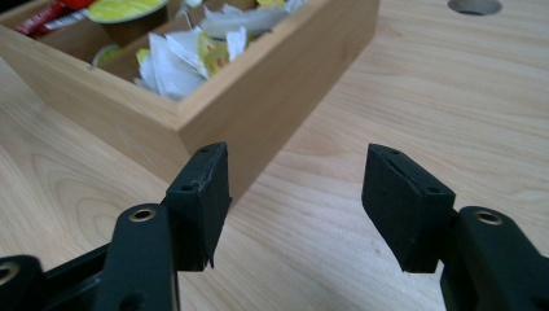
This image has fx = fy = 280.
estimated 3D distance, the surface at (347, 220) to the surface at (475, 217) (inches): 3.7
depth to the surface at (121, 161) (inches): 8.1
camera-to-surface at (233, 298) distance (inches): 5.4
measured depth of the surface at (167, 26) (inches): 6.9
